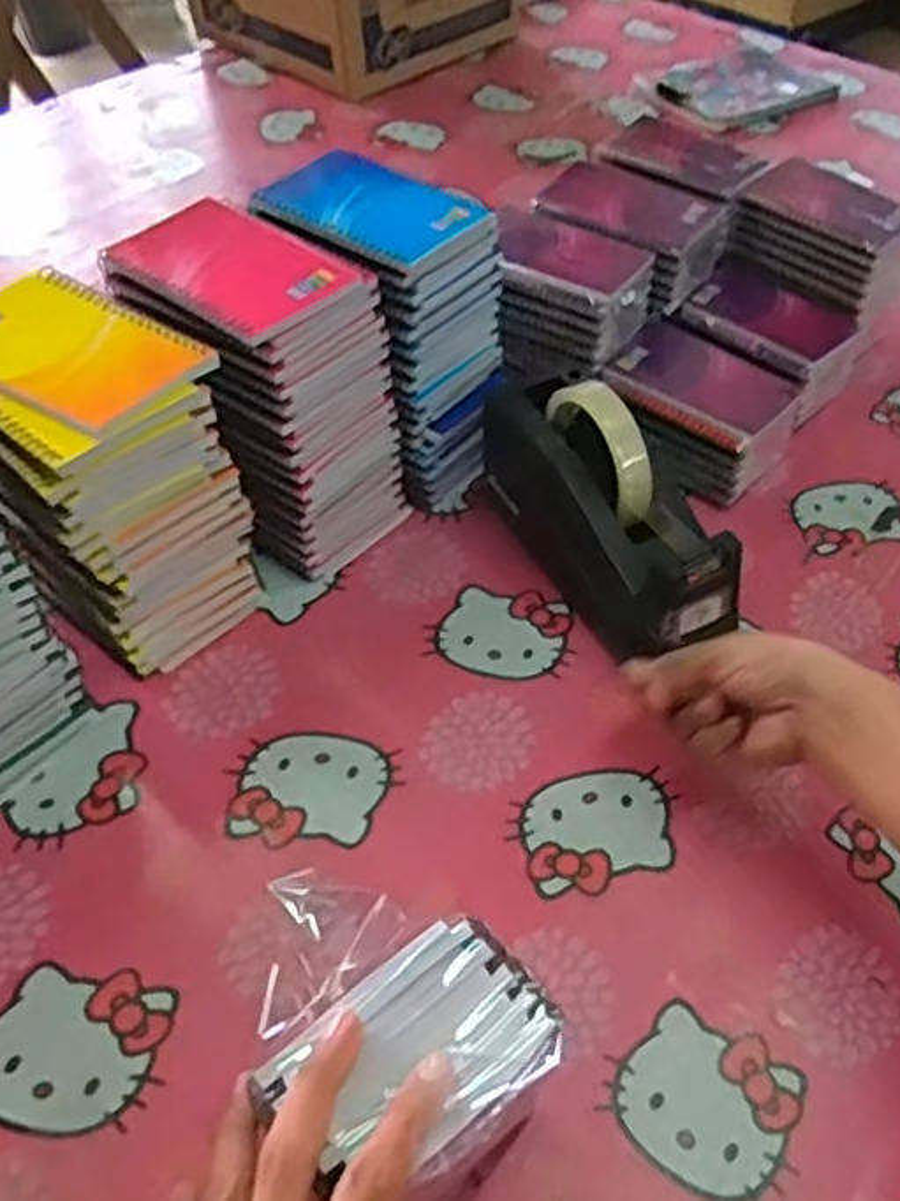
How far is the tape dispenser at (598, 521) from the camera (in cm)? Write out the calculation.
Endpoints: (500, 387), (709, 640)
True size ~ 20.6 cm
Apparent size = sqrt((709 - 500)**2 + (640 - 387)**2) = 328 px
Focal length ~ 990 px
Distance = focal length * true size / apparent size = 990 * 20.6 / 328 = 62.2 cm
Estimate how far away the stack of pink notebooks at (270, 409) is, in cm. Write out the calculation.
Endpoints: (191, 203), (385, 536)
True size ~ 24.4 cm
Apparent size = sqrt((385 - 191)**2 + (536 - 203)**2) = 385 px
Distance = focal length * true size / apparent size = 990 * 24.4 / 385 = 62.7 cm
